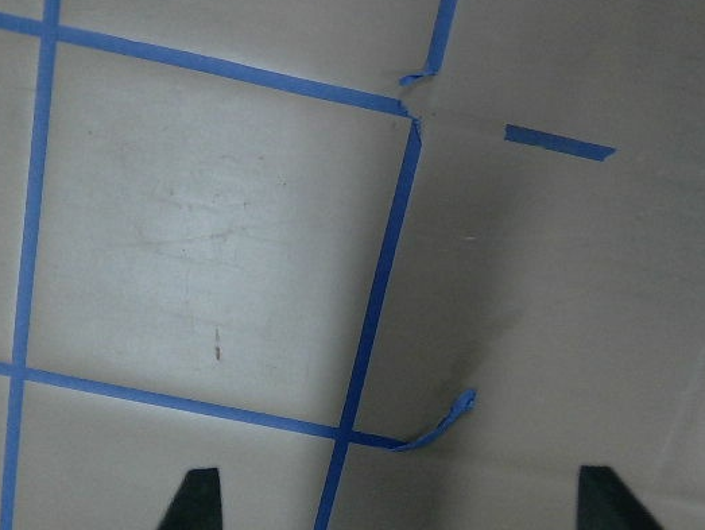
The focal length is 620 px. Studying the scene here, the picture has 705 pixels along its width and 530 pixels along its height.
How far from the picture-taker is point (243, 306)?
0.442 m

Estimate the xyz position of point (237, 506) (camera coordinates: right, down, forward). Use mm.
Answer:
(-89, 187, 488)

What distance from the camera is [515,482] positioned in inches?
18.89

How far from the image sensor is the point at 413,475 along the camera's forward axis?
47.9 cm

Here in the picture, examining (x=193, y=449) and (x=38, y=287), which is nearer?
(x=38, y=287)

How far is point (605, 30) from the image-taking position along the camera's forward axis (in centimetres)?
39.0

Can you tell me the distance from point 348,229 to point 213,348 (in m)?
0.131

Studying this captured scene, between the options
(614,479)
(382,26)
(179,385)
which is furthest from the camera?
(179,385)

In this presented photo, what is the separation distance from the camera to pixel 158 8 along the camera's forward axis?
38.9 centimetres

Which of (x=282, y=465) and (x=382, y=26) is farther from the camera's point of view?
(x=282, y=465)

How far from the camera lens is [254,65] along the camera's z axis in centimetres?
39.8

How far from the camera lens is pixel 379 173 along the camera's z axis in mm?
416

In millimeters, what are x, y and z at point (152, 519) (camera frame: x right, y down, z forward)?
(-155, 198, 491)

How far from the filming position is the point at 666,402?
461 millimetres

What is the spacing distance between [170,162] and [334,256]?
127mm

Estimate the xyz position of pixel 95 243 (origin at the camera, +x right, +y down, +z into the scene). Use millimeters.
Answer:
(-177, -15, 431)

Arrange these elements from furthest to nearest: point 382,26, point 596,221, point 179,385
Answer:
point 179,385 > point 596,221 > point 382,26

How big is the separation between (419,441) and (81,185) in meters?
0.302

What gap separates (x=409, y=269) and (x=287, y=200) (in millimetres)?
96

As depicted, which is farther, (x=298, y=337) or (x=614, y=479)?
(x=298, y=337)

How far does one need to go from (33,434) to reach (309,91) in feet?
1.075

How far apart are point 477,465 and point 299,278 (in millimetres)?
199

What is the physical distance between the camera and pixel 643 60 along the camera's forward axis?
0.395 m
